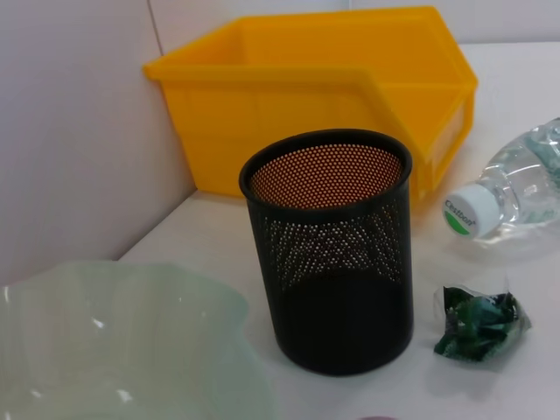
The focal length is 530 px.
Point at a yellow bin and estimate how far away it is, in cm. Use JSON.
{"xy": [265, 79], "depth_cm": 36.0}
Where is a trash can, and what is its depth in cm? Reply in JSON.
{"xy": [325, 192], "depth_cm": 30.3}
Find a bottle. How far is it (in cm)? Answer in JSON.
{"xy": [516, 192], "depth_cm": 32.7}
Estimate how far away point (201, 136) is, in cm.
42.8
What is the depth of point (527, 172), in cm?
32.9
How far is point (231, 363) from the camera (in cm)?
25.0
